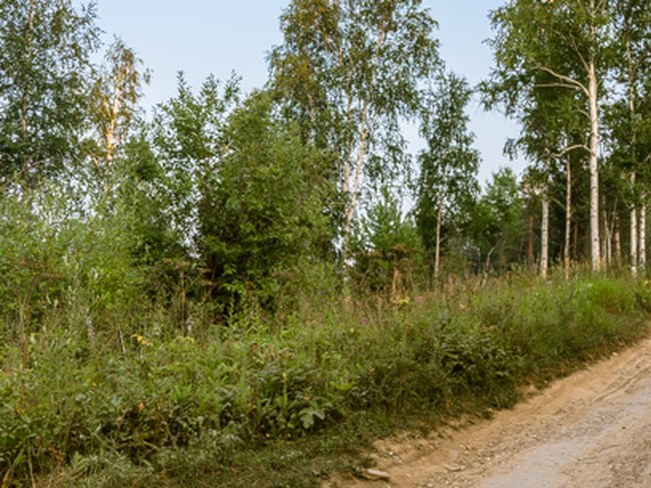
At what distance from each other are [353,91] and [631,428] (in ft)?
65.7

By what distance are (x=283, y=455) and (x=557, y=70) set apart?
57.0ft

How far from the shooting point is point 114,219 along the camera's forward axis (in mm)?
10941

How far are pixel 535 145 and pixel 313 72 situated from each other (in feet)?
28.9

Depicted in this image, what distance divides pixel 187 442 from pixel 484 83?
18.6m

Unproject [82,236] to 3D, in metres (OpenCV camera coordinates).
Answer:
(-3.50, -0.11, 10.15)

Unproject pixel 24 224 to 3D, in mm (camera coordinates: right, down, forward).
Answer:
(-4403, -306, 10379)

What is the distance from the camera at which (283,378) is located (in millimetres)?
6623

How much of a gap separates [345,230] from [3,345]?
14.8m

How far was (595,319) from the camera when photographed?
38.8 ft

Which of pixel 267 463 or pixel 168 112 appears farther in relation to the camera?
pixel 168 112

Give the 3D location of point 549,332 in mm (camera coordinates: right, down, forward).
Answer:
(3470, 1356, 10358)

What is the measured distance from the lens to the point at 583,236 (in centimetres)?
3747

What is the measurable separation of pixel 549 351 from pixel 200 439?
6.13 meters

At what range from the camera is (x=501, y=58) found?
18748mm

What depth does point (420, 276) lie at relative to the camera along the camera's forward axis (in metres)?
11.3

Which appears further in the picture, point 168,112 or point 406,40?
point 406,40

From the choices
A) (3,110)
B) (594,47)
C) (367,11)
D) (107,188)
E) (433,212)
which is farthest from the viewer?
(433,212)

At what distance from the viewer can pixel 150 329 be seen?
24.3 ft

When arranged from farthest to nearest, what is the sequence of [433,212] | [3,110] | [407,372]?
1. [433,212]
2. [3,110]
3. [407,372]

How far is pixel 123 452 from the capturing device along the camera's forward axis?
5401 millimetres

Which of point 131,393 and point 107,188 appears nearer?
point 131,393

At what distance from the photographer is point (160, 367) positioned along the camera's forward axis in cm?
622
